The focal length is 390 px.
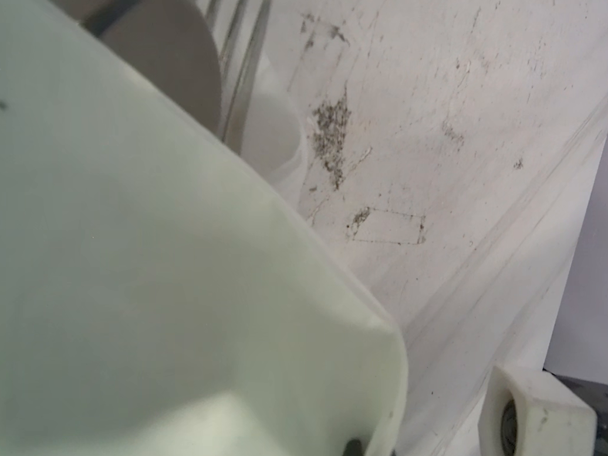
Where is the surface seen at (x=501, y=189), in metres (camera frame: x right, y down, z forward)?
(0.119, -0.021, 0.221)

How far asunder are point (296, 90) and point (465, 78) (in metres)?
0.09

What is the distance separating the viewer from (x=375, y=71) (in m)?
0.13

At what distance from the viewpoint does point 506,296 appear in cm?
27.6

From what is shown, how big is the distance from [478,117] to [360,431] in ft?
0.50

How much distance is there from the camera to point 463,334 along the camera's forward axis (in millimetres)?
242

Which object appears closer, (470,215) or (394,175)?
(394,175)

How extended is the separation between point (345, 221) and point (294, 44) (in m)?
0.06

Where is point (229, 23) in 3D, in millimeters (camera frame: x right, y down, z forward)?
(-17, -46, 101)

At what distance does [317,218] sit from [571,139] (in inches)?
9.85

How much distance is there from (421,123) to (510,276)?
0.559 ft

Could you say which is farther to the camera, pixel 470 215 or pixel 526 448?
pixel 470 215

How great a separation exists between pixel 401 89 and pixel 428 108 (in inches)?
0.76

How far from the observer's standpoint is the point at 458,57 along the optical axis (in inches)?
6.29

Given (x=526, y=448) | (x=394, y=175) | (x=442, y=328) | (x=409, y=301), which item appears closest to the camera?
(x=526, y=448)

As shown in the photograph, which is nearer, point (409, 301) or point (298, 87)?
point (298, 87)

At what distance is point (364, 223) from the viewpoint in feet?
0.50

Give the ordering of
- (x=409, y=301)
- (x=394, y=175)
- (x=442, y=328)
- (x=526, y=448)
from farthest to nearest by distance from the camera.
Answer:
1. (x=442, y=328)
2. (x=409, y=301)
3. (x=394, y=175)
4. (x=526, y=448)

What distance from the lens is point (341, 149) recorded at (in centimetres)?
13.5

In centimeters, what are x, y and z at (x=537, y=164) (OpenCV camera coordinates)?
(15.7, -4.0, 24.3)

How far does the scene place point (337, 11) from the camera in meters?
0.12

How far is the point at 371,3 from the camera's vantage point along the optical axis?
0.12m

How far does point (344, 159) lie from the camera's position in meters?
0.14
